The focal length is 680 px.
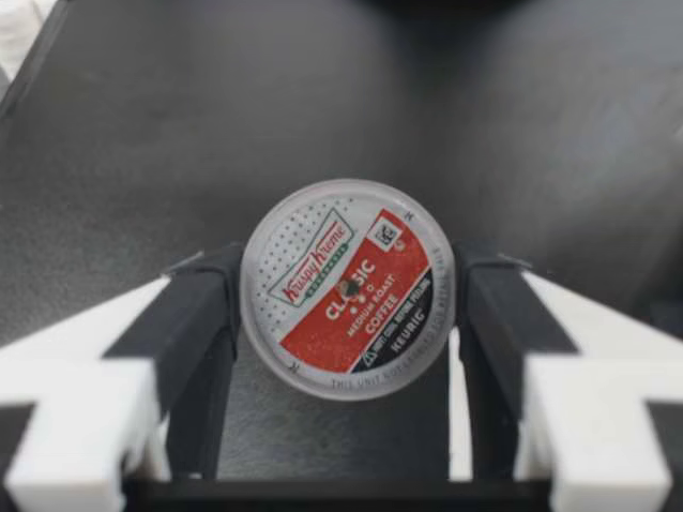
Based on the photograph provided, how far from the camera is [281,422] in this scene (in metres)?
0.331

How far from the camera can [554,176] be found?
41.3 centimetres

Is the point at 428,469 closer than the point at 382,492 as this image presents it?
No

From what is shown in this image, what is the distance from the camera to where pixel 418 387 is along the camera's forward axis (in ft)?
1.106

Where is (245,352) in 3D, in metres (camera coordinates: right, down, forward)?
(-0.050, 0.051, 0.355)

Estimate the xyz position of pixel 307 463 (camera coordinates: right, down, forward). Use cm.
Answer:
(-1.6, 9.7, 31.8)

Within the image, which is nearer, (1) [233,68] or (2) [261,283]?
(2) [261,283]

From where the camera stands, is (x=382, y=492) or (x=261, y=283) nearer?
(x=382, y=492)

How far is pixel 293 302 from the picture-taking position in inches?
4.78

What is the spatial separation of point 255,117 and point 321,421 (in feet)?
0.734

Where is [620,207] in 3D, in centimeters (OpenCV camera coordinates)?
(16.1, -2.8, 39.5)

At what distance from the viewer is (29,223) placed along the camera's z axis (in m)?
0.419

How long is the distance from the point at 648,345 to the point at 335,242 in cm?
5.9

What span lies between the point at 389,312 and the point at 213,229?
0.298 metres

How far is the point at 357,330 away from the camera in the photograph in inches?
4.77

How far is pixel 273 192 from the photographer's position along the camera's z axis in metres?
0.420

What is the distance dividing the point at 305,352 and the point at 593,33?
0.446 m

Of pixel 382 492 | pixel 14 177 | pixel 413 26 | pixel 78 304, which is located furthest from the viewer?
pixel 413 26

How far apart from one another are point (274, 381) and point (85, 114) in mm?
256

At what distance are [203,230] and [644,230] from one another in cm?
25.3

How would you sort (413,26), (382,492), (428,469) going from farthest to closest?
1. (413,26)
2. (428,469)
3. (382,492)

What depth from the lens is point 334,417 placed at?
330mm

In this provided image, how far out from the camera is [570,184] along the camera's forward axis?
40.8 centimetres
